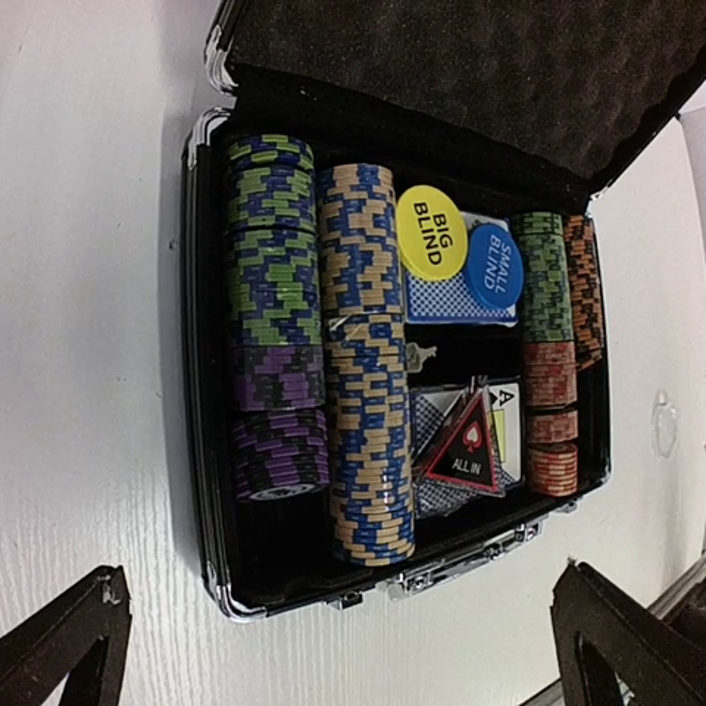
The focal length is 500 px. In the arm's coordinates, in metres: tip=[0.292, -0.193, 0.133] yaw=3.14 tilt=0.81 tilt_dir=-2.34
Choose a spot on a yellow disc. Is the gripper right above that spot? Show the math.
Yellow disc: at (431, 227)
Going straight down, the gripper lands at: (163, 494)
Gap right in the picture ~ 0.119 m
Gap up in the picture ~ 0.128 m
Picture right, in the arm's axes = (cos(yaw), sin(yaw)) = (cos(3.14), sin(3.14)) = (-1.000, 0.002)
Picture up, in the arm's axes = (-sin(yaw), cos(yaw)) = (-0.002, -1.000)
Move = gap right * picture right + gap up * picture up = 0.119 * (-1.000, 0.002) + 0.128 * (-0.002, -1.000) = (-0.119, -0.128) m
Goal = tip + move = (0.292, -0.193) + (-0.119, -0.128) = (0.173, -0.321) m
Length of the move = sqrt((-0.119)**2 + (-0.128)**2) = 0.175 m
Lined up (within 0.02 m)? 0.175 >= 0.02, so no
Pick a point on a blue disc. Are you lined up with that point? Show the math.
Blue disc: at (493, 265)
Going straight down, the gripper lands at: (163, 494)
Gap right in the picture ~ 0.166 m
Gap up in the picture ~ 0.115 m
Picture right, in the arm's axes = (cos(yaw), sin(yaw)) = (cos(3.14), sin(3.14)) = (-1.000, 0.002)
Picture up, in the arm's axes = (-sin(yaw), cos(yaw)) = (-0.002, -1.000)
Move = gap right * picture right + gap up * picture up = 0.166 * (-1.000, 0.002) + 0.115 * (-0.002, -1.000) = (-0.166, -0.115) m
Goal = tip + move = (0.292, -0.193) + (-0.166, -0.115) = (0.126, -0.308) m
Length of the move = sqrt((-0.166)**2 + (-0.115)**2) = 0.202 m
Lined up (within 0.02 m)? 0.202 >= 0.02, so no
